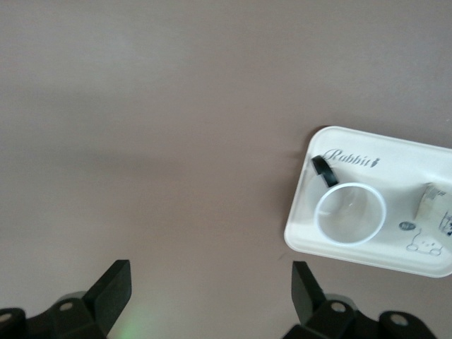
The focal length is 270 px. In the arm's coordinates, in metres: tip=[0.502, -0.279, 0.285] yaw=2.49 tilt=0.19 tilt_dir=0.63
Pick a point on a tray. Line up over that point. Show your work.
Tray: pixel (397, 166)
Where the gripper would land: (231, 162)
Error right in the picture ≈ 0.264 m
Error up in the picture ≈ -0.007 m
Picture right, in the arm's axes = (cos(yaw), sin(yaw)) = (cos(2.49), sin(2.49)) = (-0.795, 0.606)
Picture up, in the arm's axes = (-sin(yaw), cos(yaw)) = (-0.606, -0.795)
Move = error right · picture right + error up · picture up = 0.264 · (-0.795, 0.606) + (-0.007) · (-0.606, -0.795) = (-0.206, 0.166) m
Goal = tip + move = (0.502, -0.279) + (-0.206, 0.166) = (0.296, -0.113) m
Distance to move = √((-0.206)² + 0.166²) = 0.265 m
Lined up before moving (within 0.02 m)? 0.265 ≥ 0.02, so no
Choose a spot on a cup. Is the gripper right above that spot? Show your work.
Cup: pixel (350, 208)
Where the gripper would land: (231, 162)
Error right in the picture ≈ 0.194 m
Error up in the picture ≈ -0.076 m
Picture right, in the arm's axes = (cos(yaw), sin(yaw)) = (cos(2.49), sin(2.49)) = (-0.795, 0.606)
Picture up, in the arm's axes = (-sin(yaw), cos(yaw)) = (-0.606, -0.795)
Move = error right · picture right + error up · picture up = 0.194 · (-0.795, 0.606) + (-0.076) · (-0.606, -0.795) = (-0.108, 0.178) m
Goal = tip + move = (0.502, -0.279) + (-0.108, 0.178) = (0.394, -0.101) m
Distance to move = √((-0.108)² + 0.178²) = 0.208 m
Lined up (within 0.02 m)? 0.208 ≥ 0.02, so no
